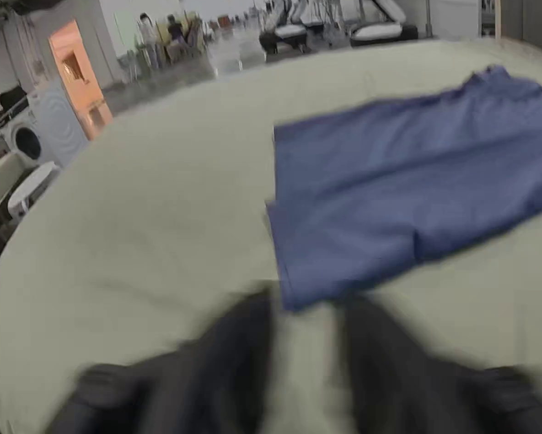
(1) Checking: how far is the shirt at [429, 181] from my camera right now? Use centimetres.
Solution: 24 cm.
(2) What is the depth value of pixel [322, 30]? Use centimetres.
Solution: 399 cm.
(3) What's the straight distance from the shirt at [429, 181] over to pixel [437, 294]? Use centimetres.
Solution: 12 cm.
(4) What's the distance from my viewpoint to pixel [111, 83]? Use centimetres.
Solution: 560 cm.
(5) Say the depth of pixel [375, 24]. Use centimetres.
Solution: 202 cm.
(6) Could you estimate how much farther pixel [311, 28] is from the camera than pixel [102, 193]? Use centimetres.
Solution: 345 cm.
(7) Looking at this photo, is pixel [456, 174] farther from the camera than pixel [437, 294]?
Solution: Yes.
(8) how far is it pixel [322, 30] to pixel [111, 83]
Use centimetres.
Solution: 561 cm.
